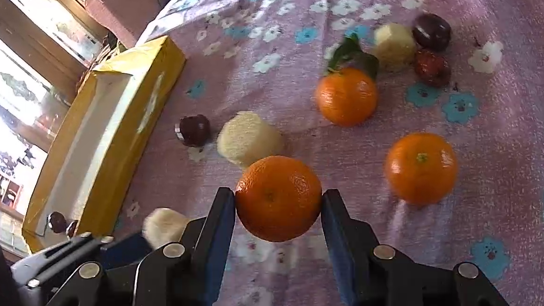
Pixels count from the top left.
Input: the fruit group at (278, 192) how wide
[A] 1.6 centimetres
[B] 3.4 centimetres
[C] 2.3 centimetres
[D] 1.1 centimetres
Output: B
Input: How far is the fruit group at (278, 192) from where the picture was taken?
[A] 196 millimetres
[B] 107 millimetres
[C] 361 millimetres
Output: B
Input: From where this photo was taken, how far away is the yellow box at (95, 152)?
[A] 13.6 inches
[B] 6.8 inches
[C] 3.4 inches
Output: A
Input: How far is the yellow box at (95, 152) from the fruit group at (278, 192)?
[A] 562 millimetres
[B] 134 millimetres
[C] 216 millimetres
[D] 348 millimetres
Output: D
